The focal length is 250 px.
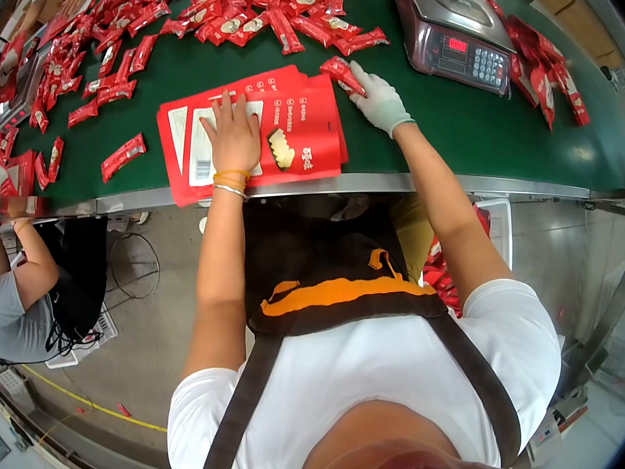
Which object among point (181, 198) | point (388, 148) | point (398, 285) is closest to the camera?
point (398, 285)

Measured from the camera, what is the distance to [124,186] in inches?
17.55

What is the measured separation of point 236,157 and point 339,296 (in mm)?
253

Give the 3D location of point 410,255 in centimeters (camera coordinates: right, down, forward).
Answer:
(23.8, 5.2, 58.4)

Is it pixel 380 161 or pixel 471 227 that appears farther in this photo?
pixel 380 161

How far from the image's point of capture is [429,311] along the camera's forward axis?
23.3 centimetres

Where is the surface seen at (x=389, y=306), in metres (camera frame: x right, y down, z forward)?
(0.082, 0.077, 0.253)

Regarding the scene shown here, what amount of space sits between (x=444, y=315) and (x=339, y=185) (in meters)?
0.328

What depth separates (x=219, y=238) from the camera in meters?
0.357

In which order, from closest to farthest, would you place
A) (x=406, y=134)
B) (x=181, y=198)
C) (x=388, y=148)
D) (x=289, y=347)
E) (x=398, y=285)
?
(x=289, y=347)
(x=398, y=285)
(x=406, y=134)
(x=181, y=198)
(x=388, y=148)

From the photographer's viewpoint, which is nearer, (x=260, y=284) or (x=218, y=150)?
(x=218, y=150)

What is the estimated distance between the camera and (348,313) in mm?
261

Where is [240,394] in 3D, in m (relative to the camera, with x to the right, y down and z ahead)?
(-0.066, 0.153, 0.200)

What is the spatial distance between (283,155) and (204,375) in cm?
34.3

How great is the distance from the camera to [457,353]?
0.591 ft

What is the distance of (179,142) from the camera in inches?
16.12

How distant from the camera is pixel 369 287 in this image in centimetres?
28.6

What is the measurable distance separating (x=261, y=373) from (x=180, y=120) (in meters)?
0.458

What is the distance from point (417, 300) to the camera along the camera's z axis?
252 millimetres

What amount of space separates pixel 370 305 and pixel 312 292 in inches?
3.12

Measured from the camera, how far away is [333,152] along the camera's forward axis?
0.399m

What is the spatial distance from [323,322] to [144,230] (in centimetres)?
117.9

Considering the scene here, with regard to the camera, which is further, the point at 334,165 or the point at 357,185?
the point at 357,185
